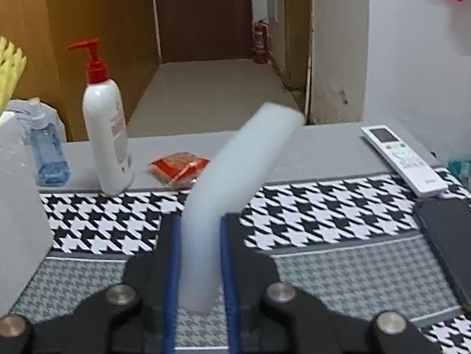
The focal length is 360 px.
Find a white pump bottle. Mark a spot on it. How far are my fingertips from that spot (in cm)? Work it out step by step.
Where the fingertips would meet: pixel (202, 229), depth ≈ 12.9 cm
White pump bottle: pixel (107, 135), depth ≈ 43.1 cm
Forward = object depth − fingertip depth = 43.1 − 12.9 = 30.2 cm
Right of the fingertips ≈ -11.3 cm
Down from the fingertips ≈ -3.0 cm
Distance = √(forward² + right² + down²) = √(30.2² + (-11.3)² + (-3.0)²) = 32.4 cm
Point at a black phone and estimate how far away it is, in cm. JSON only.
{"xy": [467, 253], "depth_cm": 27.9}
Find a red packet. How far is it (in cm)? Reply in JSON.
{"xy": [177, 169], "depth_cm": 47.3}
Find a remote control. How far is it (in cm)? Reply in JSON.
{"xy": [405, 162], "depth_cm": 43.6}
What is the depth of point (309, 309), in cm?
7.2
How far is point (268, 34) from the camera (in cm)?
369.1
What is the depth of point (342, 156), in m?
0.504
